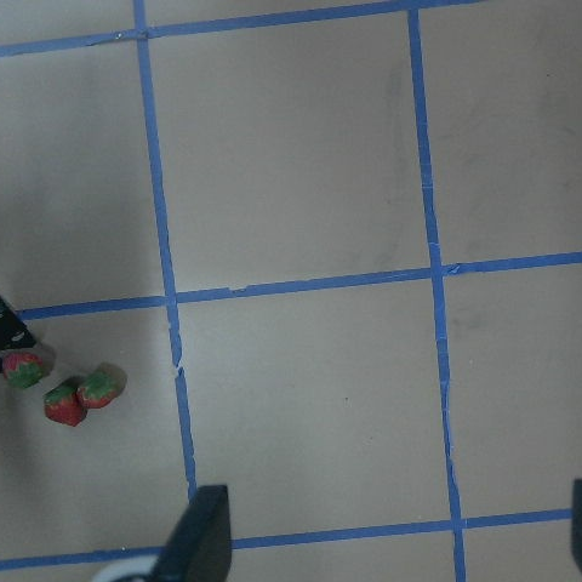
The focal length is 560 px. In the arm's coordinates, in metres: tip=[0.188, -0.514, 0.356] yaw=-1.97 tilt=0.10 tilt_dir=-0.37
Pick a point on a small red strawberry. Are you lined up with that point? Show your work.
Small red strawberry: at (63, 406)
Where the gripper would land: (373, 354)
Offset right in the image ≈ -0.275 m
Offset up in the image ≈ -0.039 m
Image right, in the arm's axes = (cos(yaw), sin(yaw)) = (cos(-1.97), sin(-1.97)) = (-0.389, -0.921)
Image up, in the arm's axes = (-sin(yaw), cos(yaw)) = (0.921, -0.389)
Move = offset right * image right + offset up * image up = -0.275 * (-0.389, -0.921) + (-0.039) * (0.921, -0.389) = (0.071, 0.268) m
New position = tip + move = (0.188, -0.514) + (0.071, 0.268) = (0.259, -0.246) m
Distance to move = sqrt(0.071^2 + 0.268^2) = 0.277 m
Lined up (within 0.02 m)? 0.277 >= 0.02, so no
